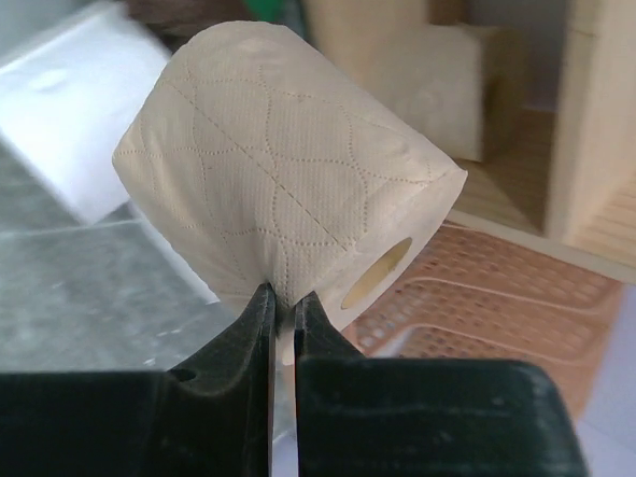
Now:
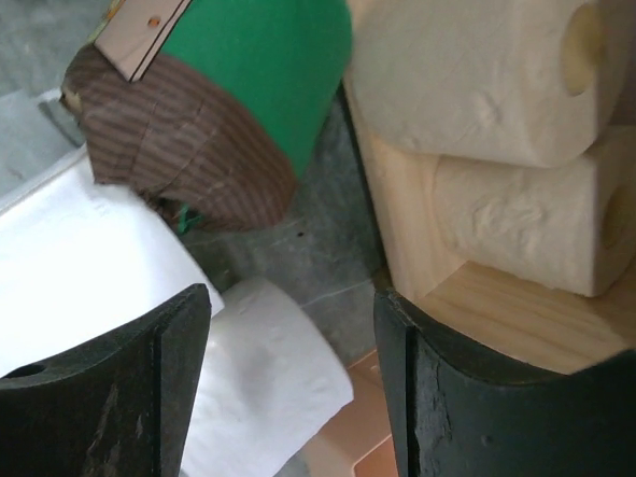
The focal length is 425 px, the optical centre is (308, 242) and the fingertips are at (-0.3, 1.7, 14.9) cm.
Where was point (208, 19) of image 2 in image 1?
out of view
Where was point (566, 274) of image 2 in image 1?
[456, 143]
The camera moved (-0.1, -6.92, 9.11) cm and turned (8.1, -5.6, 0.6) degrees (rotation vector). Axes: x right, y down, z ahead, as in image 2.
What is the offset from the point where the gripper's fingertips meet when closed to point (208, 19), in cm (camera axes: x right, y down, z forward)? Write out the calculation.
Match in image 1: out of view, so can't triangulate
Depth ~ 16.4 cm
Right of the camera = (x - centre x) * depth / focal length = (208 - 308) * 16.4 / 425 = -3.9 cm
Down from the camera = (y - centre y) * depth / focal length = (19 - 242) * 16.4 / 425 = -8.6 cm
Offset = (right, down, depth) - fingertips = (-3.9, -8.6, 16.4) - (-0.3, 1.7, 14.9) = (-3.6, -10.3, 1.5) cm
Would the fingertips close on that exact spot? no
